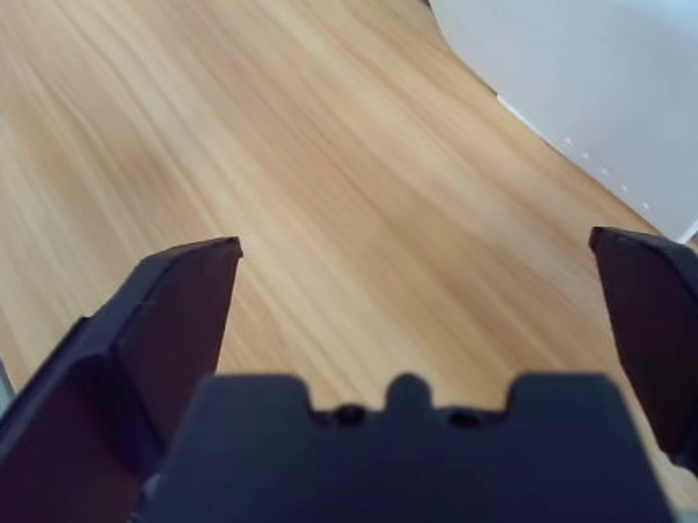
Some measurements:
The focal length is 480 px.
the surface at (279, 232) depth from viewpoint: 12 inches
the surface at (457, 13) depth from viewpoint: 9 inches
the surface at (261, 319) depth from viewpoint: 12 inches
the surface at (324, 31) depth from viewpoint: 13 inches
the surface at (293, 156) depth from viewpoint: 12 inches
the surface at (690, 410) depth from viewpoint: 3 inches
